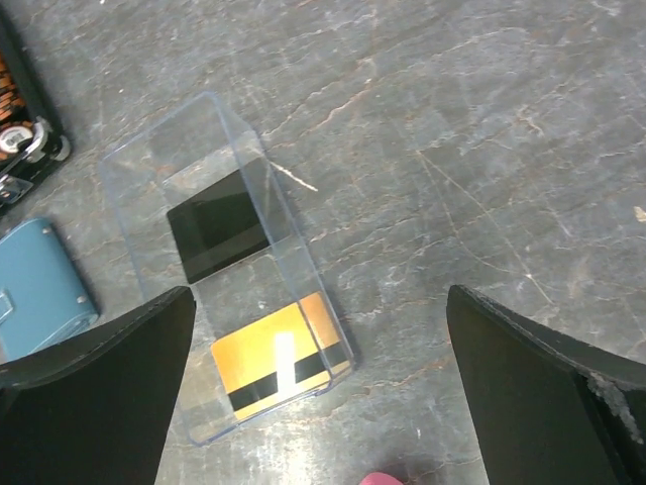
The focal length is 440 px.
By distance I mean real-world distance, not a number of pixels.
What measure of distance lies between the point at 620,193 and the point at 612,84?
6.9cm

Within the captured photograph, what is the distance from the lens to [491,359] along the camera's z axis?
11.2cm

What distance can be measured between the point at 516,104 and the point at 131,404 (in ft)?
0.908

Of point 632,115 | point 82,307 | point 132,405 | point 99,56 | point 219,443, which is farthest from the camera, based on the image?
point 99,56

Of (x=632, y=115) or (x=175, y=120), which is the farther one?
(x=175, y=120)

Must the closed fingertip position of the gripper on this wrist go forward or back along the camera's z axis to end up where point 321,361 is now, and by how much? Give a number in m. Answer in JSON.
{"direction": "forward", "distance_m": 0.130}

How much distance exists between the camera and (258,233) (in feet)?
1.002

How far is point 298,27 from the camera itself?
0.336 m

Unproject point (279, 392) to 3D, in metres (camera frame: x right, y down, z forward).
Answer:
(-0.029, 0.099, 0.287)

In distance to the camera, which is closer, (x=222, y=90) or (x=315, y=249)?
(x=315, y=249)

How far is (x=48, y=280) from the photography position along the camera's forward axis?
13.64 inches

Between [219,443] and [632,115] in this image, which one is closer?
[632,115]

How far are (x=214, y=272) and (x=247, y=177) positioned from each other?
73 mm

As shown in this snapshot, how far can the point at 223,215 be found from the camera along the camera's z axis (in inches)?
12.54

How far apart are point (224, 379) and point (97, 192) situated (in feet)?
0.653

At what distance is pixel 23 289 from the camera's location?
350 mm

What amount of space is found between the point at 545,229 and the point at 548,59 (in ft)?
0.365

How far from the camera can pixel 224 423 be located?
12.11 inches

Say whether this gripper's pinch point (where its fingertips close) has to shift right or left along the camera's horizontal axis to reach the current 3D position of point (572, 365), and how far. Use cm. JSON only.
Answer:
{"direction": "right", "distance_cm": 4.7}

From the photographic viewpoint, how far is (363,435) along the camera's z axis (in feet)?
0.914

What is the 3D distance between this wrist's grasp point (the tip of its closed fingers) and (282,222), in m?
0.157

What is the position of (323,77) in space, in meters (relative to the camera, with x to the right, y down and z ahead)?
(0.000, -0.122, 0.323)

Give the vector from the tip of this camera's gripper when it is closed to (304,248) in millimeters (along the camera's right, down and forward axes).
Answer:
(-12, -14, 158)

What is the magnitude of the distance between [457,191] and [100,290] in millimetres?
289

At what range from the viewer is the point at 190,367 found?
0.322 m

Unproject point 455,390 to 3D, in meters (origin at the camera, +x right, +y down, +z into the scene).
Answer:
(0.082, 0.091, 0.266)

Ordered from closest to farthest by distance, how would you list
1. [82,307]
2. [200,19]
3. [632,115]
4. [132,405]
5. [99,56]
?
[132,405]
[632,115]
[82,307]
[200,19]
[99,56]
